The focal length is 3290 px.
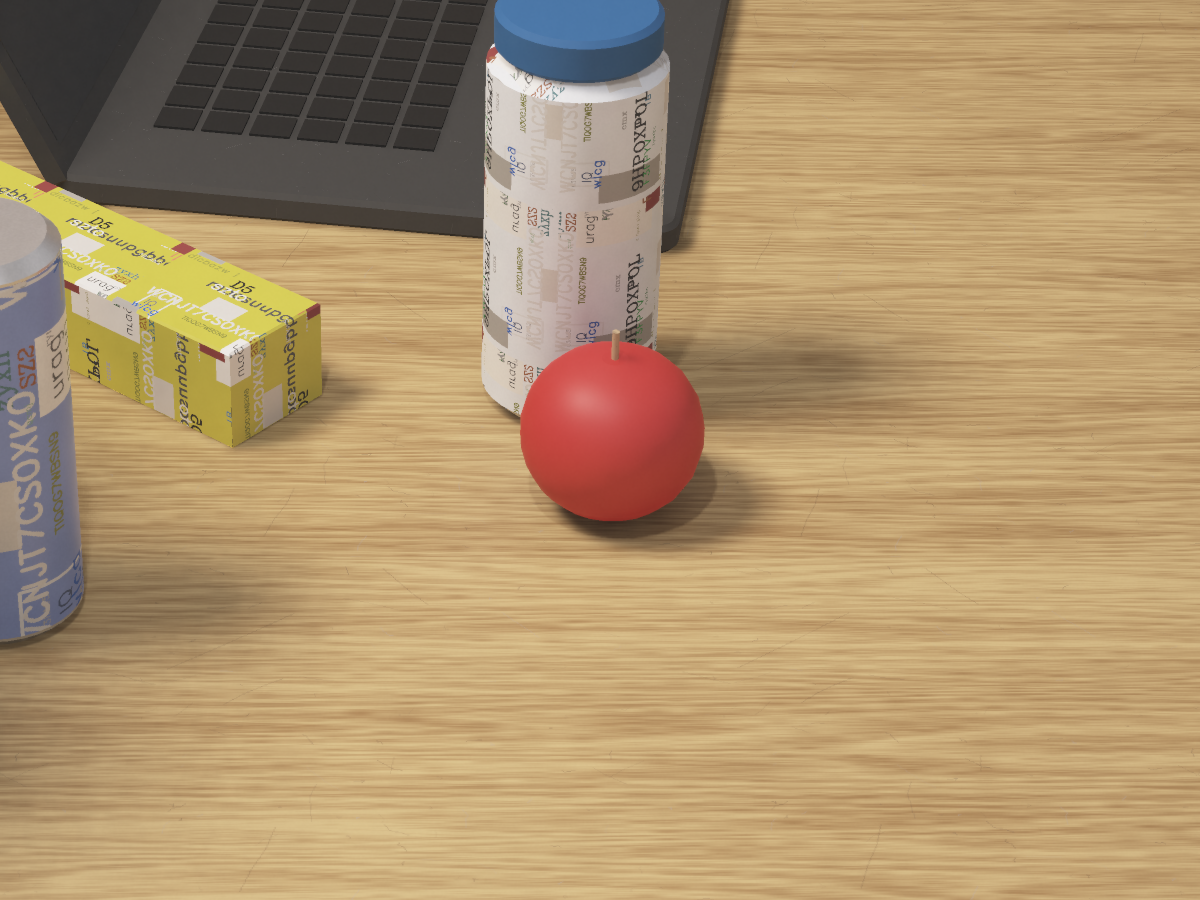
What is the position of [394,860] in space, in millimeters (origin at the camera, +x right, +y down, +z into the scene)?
(-59, 117, 941)

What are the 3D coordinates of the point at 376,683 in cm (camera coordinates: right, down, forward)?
(-6.9, 7.2, 101.1)

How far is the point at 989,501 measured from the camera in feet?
3.63

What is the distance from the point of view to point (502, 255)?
1.10 m

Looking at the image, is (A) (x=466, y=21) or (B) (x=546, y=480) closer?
(B) (x=546, y=480)

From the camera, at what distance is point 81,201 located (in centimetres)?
118.2

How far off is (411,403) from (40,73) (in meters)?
0.22

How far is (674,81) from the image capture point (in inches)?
52.55

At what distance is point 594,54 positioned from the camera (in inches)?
41.51

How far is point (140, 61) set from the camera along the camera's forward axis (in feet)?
4.38

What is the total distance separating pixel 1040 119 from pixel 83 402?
0.43 meters

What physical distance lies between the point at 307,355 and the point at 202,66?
0.24 meters

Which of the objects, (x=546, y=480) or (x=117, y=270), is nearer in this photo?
(x=546, y=480)

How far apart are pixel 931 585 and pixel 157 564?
25.0cm

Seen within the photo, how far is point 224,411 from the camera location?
1112 millimetres

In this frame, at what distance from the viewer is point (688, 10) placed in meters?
1.39

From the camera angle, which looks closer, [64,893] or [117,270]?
[64,893]
